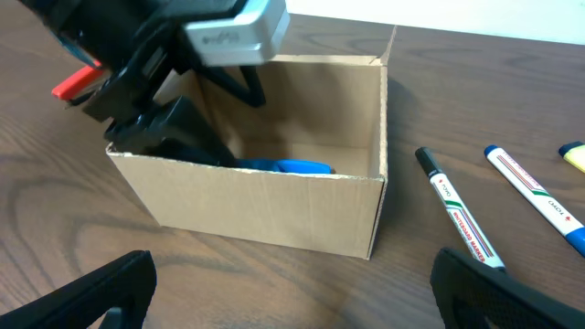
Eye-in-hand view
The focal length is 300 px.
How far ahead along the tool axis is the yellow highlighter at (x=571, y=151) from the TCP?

19.1 centimetres.

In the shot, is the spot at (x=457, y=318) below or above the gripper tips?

Below.

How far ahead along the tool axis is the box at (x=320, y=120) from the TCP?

22.3 centimetres.

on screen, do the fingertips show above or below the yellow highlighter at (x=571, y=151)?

Below.

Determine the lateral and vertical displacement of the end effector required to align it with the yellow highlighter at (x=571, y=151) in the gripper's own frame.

26.9 centimetres to the right, 3.5 centimetres down.

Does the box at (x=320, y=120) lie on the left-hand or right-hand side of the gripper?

Right.

